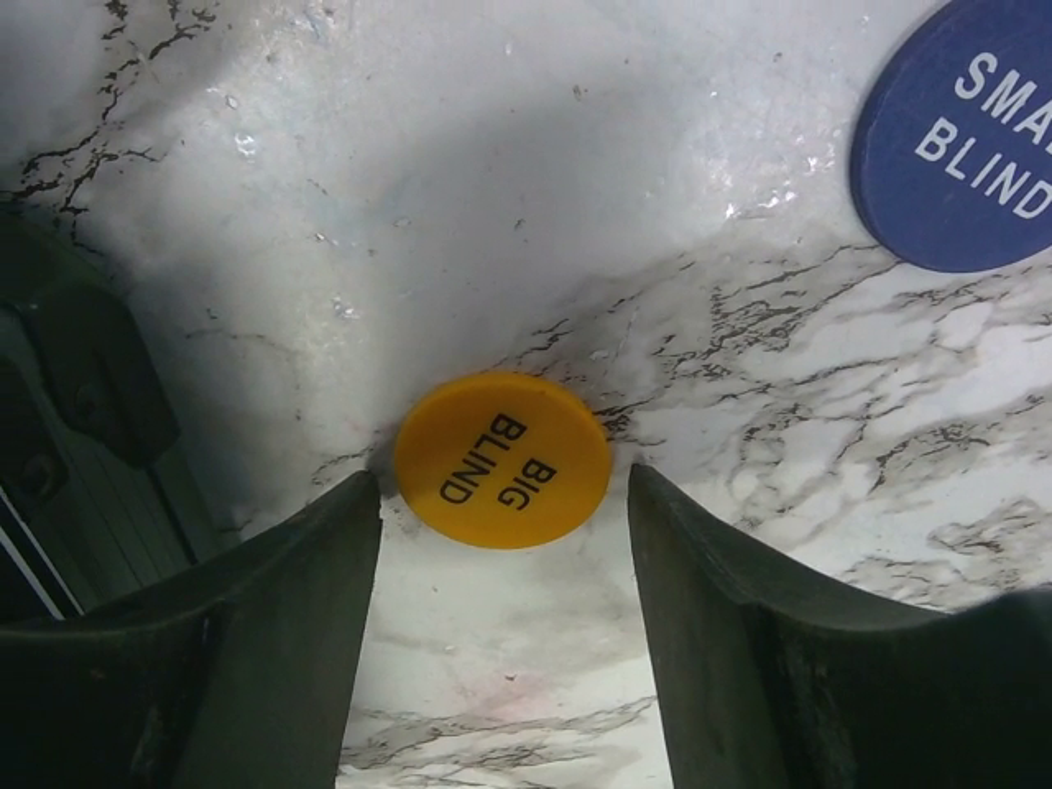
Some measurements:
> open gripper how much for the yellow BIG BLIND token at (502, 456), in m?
0.048 m.
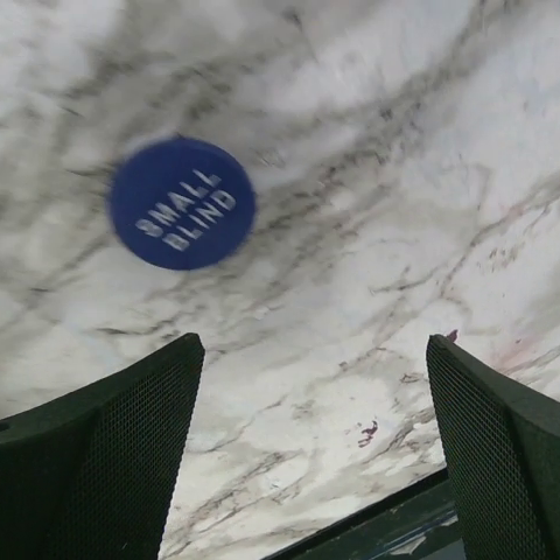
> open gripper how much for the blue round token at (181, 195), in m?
0.047 m.
